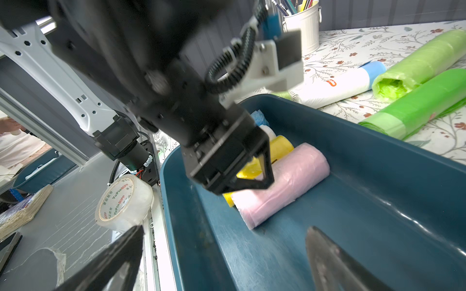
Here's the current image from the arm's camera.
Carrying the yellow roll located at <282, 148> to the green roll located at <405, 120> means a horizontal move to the right in the frame.
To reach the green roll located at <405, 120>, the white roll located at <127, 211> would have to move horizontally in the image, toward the right.
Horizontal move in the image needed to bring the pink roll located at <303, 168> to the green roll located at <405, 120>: right.
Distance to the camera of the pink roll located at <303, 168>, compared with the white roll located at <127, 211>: closer.
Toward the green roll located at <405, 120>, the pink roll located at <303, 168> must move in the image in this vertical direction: up.
